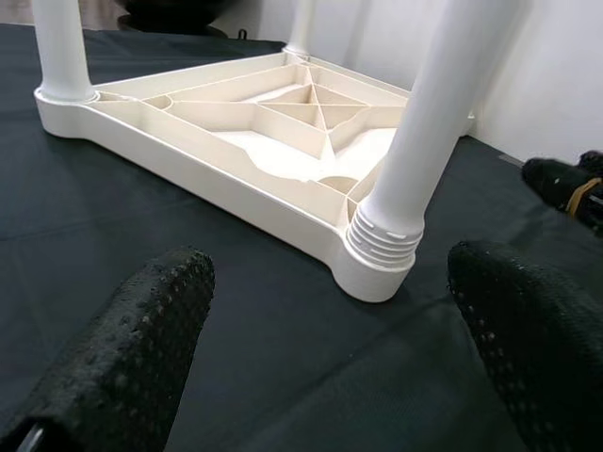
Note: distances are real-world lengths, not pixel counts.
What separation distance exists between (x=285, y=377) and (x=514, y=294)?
0.475ft

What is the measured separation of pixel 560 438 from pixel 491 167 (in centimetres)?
53.9

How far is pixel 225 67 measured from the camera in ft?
1.68

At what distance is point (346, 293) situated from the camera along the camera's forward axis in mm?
255

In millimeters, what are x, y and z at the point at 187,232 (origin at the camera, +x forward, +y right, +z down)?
(268, -83, 5)

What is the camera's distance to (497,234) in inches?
14.45

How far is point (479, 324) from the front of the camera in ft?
0.29

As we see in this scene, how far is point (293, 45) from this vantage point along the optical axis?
2.213 feet

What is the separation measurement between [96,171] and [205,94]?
0.602 ft

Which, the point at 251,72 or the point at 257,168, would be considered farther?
the point at 251,72

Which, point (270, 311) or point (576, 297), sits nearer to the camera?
point (576, 297)

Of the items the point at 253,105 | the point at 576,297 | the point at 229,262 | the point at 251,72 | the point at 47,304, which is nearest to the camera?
the point at 576,297

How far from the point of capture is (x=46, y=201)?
10.29 inches

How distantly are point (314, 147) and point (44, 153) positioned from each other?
245 mm

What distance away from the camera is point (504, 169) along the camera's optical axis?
1.792 ft

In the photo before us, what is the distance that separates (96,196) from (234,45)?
571mm

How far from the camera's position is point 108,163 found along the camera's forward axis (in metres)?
0.32

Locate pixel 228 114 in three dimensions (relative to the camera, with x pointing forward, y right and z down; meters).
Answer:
(0.413, -0.083, -0.119)

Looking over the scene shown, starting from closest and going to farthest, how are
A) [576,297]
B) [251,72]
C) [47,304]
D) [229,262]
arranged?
1. [576,297]
2. [47,304]
3. [229,262]
4. [251,72]

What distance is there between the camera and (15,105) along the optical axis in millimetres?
356

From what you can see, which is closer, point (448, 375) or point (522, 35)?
point (448, 375)

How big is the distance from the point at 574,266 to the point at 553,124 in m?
0.32

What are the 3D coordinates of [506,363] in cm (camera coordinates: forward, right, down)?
(7.6, 4.1, 2.8)
